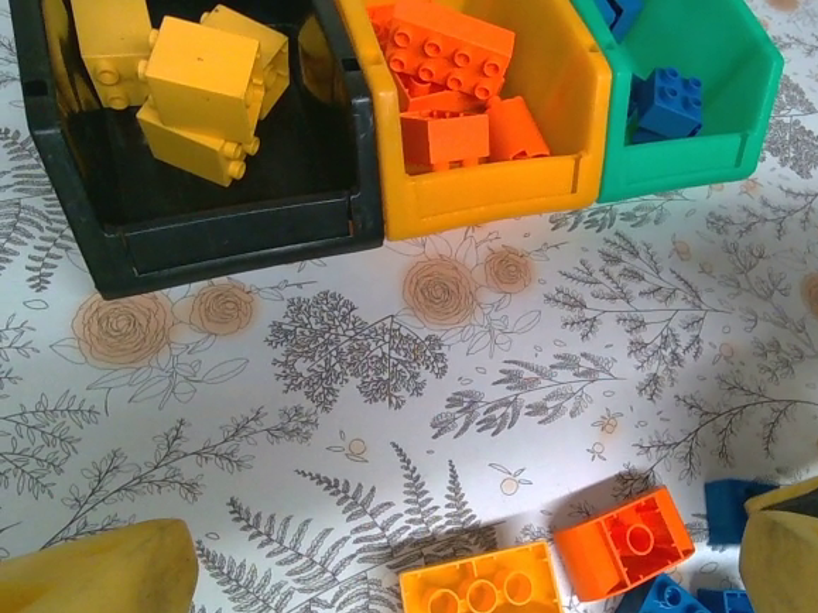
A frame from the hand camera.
### Should the operator aim the camera further left or right to frame the black bin at (156, 226) in the middle?
(a) right
(b) left
b

### When the yellow-orange bin at (560, 71) is dragged toward the photo's centre, which side of it trails, right or left?
(a) left
(b) right
b

